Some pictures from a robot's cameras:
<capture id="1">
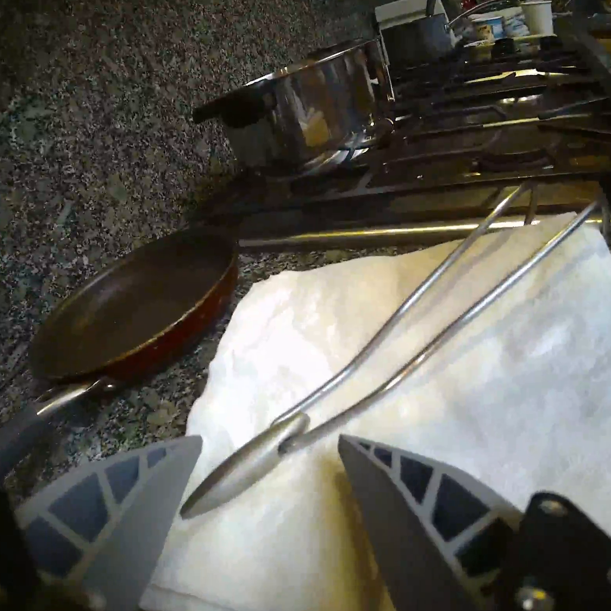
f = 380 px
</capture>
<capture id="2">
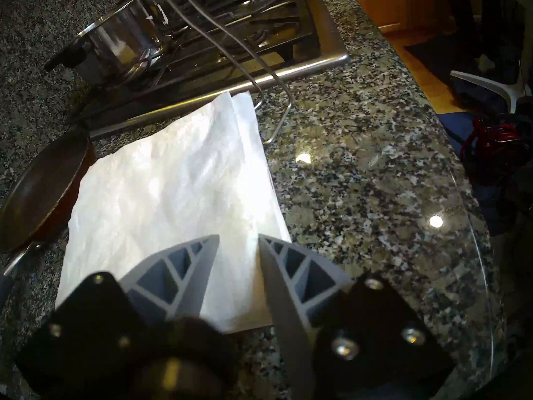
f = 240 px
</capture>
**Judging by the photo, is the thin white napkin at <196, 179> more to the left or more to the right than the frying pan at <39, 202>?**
right

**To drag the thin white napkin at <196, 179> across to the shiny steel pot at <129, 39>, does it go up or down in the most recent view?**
up

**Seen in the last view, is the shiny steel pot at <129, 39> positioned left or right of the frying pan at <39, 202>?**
right

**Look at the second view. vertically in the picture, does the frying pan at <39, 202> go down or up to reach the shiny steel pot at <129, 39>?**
up

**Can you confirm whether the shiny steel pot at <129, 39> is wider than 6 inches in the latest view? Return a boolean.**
false

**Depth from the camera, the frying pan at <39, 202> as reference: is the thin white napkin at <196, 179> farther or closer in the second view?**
closer

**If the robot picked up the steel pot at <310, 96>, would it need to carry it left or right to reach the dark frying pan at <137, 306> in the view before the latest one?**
left

